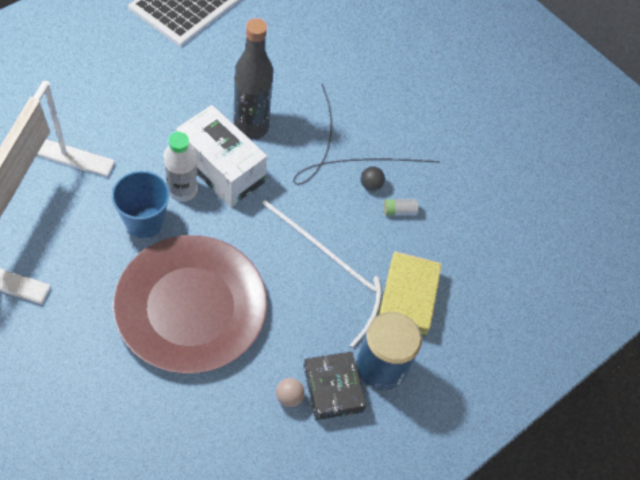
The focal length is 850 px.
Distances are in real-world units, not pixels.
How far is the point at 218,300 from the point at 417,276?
296 millimetres

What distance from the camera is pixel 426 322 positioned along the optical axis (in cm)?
123.0

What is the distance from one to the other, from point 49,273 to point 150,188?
0.647 ft

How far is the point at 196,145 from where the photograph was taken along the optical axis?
4.235 ft

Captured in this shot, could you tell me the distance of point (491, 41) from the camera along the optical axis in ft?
5.125

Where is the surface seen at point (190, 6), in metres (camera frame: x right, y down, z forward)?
(-0.232, -0.418, 1.513)

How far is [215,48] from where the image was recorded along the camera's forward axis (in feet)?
4.889

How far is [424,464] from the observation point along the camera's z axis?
3.795ft

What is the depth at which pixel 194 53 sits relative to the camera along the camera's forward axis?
1479 millimetres

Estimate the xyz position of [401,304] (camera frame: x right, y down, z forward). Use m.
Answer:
(0.117, 0.094, 1.239)

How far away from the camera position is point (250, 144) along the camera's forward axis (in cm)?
130.2

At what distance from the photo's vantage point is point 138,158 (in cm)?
135.7
